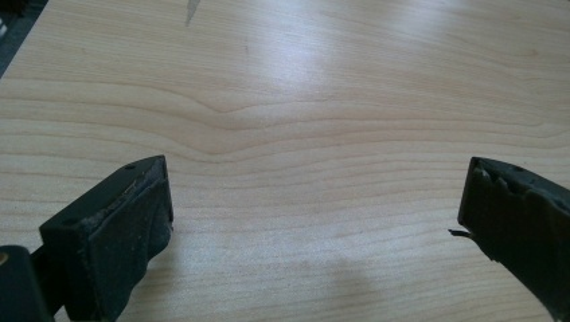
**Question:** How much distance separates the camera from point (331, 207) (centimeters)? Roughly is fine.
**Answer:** 13

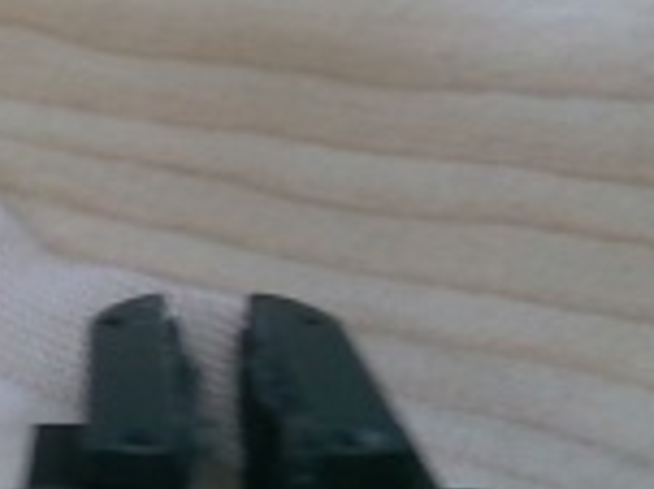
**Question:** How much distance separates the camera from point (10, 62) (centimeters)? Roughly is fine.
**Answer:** 14

